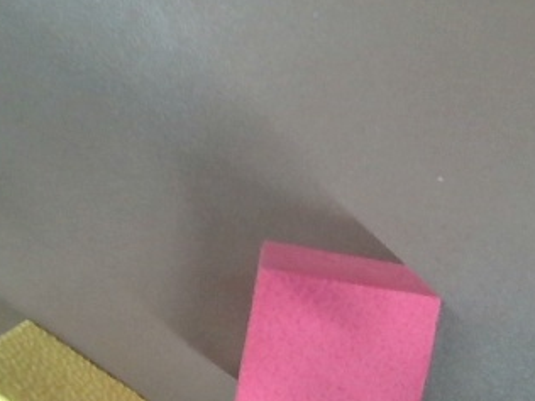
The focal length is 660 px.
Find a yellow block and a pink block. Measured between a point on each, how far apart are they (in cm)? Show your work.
Yellow block: pixel (5, 391), depth ≈ 21.0 cm
Pink block: pixel (336, 361), depth ≈ 21.0 cm
Gap in the image plane ≈ 10.7 cm
Depth gap = 21.0 - 21.0 = 0.0 cm
Straight-line distance = √(gap in the image plane² + depth gap²) = √(10.7² + 0.0²) = 10.7 cm
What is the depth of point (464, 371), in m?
0.276
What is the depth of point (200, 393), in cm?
26.9
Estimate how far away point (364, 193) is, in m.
0.267
